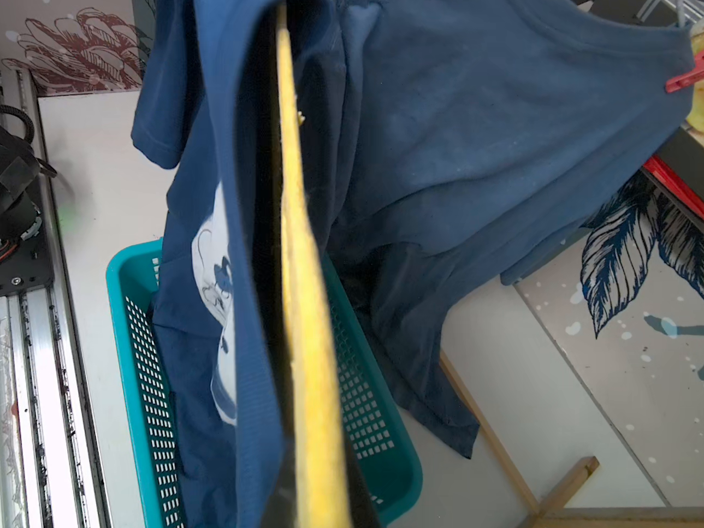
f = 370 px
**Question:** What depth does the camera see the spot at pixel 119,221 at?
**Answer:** ~52.7 centimeters

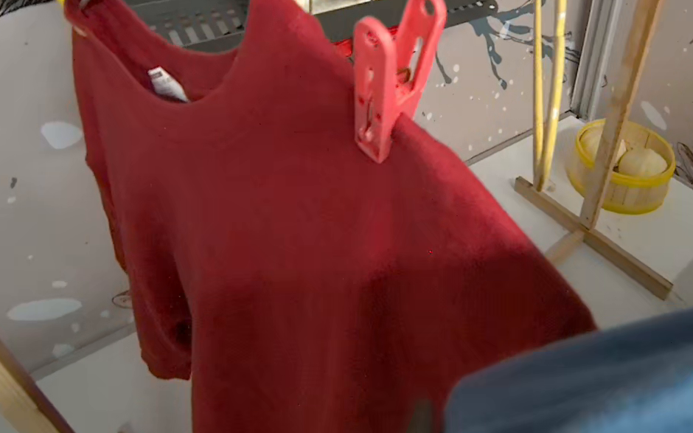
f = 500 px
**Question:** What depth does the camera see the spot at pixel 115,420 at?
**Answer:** ~61.0 centimeters

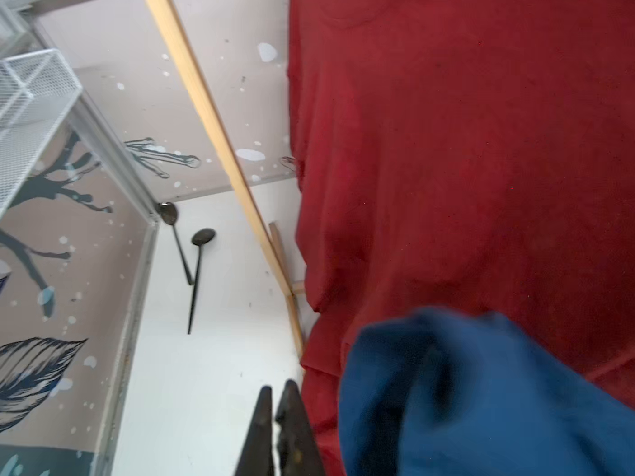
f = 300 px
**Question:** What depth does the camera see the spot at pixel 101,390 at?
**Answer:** ~47.1 centimeters

